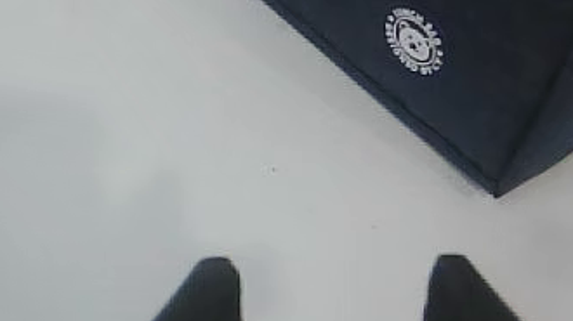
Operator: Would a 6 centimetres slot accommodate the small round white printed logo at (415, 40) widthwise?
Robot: Yes
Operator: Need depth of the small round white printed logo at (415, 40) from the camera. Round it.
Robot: Approx. 38 centimetres
